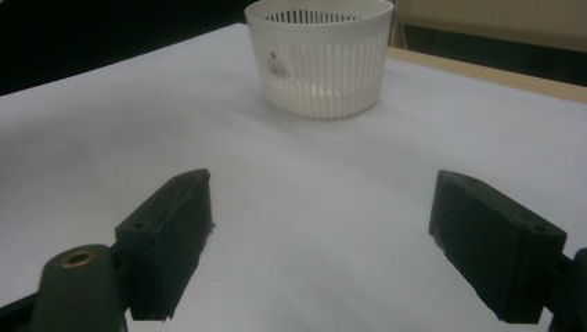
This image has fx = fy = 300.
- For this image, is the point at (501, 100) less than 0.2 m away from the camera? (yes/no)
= no
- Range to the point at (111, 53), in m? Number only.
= 0.578
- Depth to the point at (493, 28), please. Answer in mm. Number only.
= 1381
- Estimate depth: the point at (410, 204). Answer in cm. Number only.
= 23.3
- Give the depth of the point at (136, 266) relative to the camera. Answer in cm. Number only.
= 6.3
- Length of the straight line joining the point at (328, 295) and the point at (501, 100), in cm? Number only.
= 30.4
